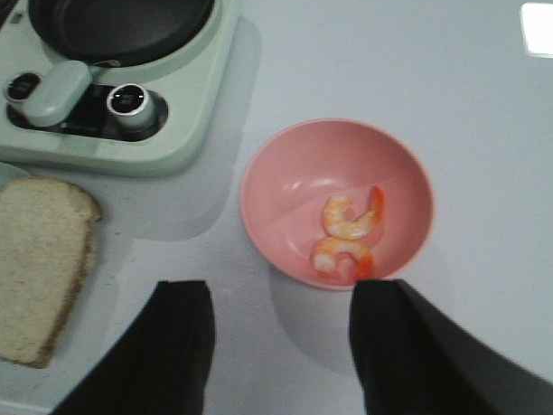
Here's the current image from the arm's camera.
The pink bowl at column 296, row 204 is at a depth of 36 cm.
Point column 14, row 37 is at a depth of 40 cm.
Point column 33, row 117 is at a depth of 31 cm.
